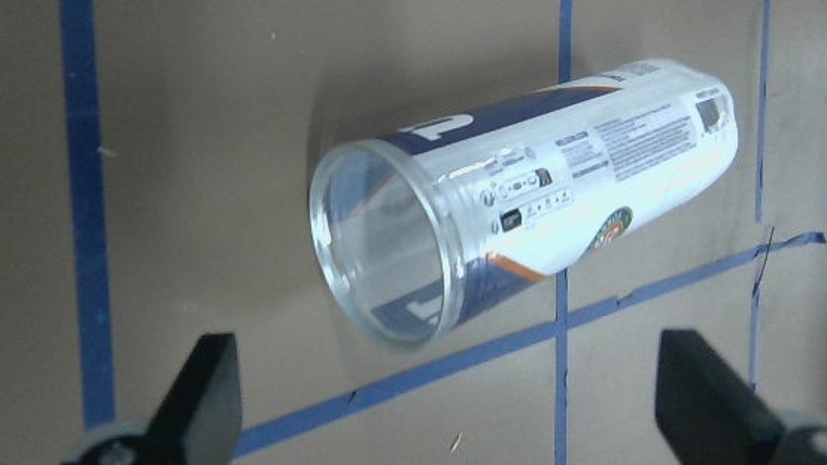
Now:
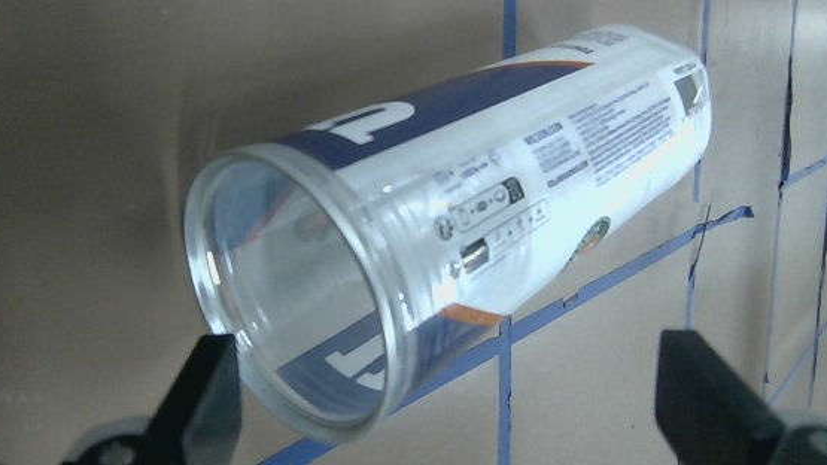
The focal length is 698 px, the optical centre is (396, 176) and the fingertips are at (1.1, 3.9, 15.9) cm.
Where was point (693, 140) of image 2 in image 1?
[717, 154]
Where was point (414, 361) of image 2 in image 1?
[463, 296]
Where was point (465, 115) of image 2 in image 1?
[511, 123]
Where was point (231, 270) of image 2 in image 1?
[340, 235]
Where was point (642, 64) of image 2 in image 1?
[666, 89]
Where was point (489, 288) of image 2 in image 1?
[522, 246]
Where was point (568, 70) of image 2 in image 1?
[599, 93]
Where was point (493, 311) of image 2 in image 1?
[526, 264]
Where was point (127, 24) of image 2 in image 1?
[277, 60]
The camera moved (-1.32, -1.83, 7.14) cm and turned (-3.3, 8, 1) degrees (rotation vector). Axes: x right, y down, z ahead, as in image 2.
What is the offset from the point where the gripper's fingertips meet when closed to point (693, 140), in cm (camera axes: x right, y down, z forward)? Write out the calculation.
In image 1: (717, 154)
Lens distortion: small
Without the rotation = (717, 154) rotated by (3.3, -8, -1) degrees = (606, 111)
Disparity in x = 606 - 693 = -87 px
Pixels from centre = 606 - 396 = 210 px
Depth = (focal length × move right - pixels from centre × move ahead) / disparity = (698 × (-1.32) - 210 × 7.14) / (-87) = (-921.36 - 1499.4) / (-87) = -2420.76 / (-87) = 27.8 cm
Right of the camera = (x - centre x) × depth / focal length = (693 - 396) × 27.8 / 698 = 11.8 cm
Down from the camera = (y - centre y) × depth / focal length = (140 - 176) × 27.8 / 698 = -1.4 cm
From the fingertips = (right, down, depth) - fingertips = (11.8, -1.4, 27.8) - (1.1, 3.9, 15.9) = (10.7, -5.3, 11.9) cm
Between the fingers? no
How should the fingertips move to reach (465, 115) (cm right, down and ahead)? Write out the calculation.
In image 1: (511, 123)
Lens distortion: small
Without the rotation = (511, 123) rotated by (3.3, -8, -1) degrees = (412, 82)
Disparity in x = 412 - 465 = -53 px
Pixels from centre = 412 - 396 = 16 px
Depth = (focal length × move right - pixels from centre × move ahead) / disparity = (698 × (-1.32) - 16 × 7.14) / (-53) = (-921.36 - 114.24) / (-53) = -1035.6 / (-53) = 19.5 cm
Right of the camera = (x - centre x) × depth / focal length = (465 - 396) × 19.5 / 698 = 1.9 cm
Down from the camera = (y - centre y) × depth / focal length = (115 - 176) × 19.5 / 698 = -1.7 cm
From the fingertips = (right, down, depth) - fingertips = (1.9, -1.7, 19.5) - (1.1, 3.9, 15.9) = (0.8, -5.6, 3.6) cm
Between the fingers? no
